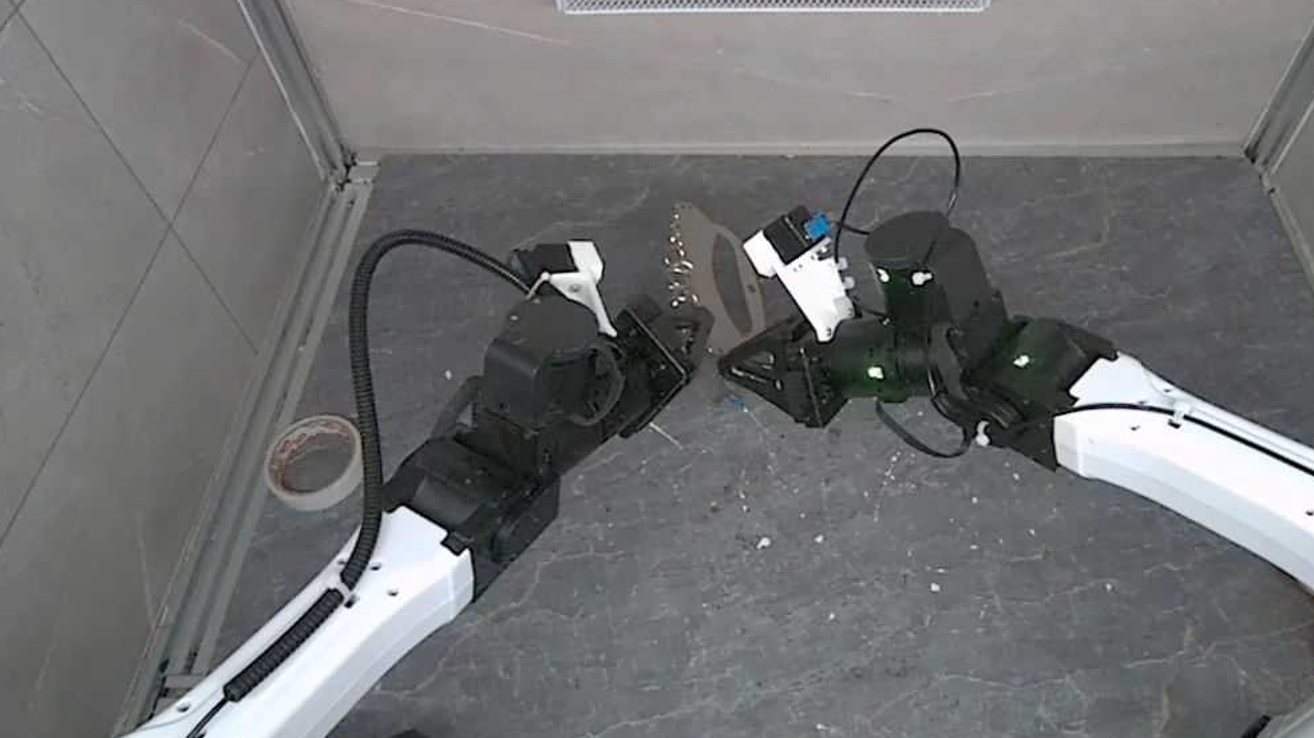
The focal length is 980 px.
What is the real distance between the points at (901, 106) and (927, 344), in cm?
64.1
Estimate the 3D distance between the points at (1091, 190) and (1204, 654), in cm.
54.7
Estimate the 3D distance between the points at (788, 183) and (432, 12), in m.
0.457
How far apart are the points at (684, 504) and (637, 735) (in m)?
0.205
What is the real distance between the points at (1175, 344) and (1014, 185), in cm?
27.0
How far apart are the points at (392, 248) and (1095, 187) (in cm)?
87.0
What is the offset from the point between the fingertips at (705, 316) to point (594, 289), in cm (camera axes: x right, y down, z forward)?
-7.8, -2.4, -6.2
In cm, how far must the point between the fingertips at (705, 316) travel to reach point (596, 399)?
17.7
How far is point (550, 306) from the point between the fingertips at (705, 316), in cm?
19.6
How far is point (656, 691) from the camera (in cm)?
83.1
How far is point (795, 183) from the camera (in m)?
1.200
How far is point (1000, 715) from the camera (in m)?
0.818
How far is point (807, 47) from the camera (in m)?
1.146
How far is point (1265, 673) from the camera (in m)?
0.841
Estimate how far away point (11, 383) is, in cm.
73.8
